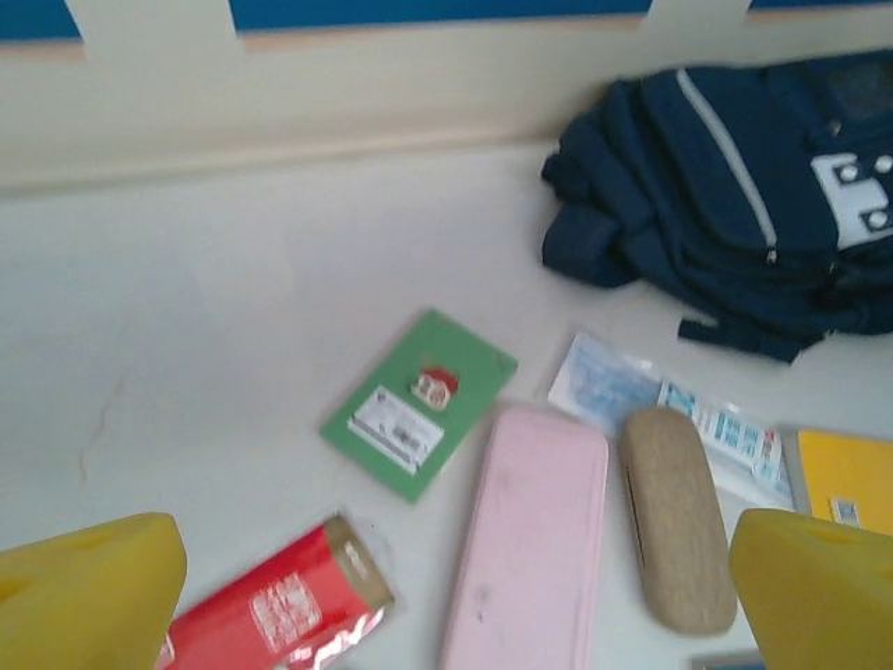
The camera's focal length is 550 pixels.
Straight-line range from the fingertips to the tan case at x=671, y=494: 344 millimeters.
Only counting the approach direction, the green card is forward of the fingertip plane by 285 millimeters.
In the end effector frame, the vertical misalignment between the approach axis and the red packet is 240 millimeters down.
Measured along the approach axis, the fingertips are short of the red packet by 179 millimeters.
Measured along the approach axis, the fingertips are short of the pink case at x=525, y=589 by 178 millimeters.
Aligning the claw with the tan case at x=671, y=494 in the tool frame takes 156 millimeters to the right and 199 millimeters down.
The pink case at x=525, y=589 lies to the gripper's right.
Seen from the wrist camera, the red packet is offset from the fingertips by 89 millimeters to the left.
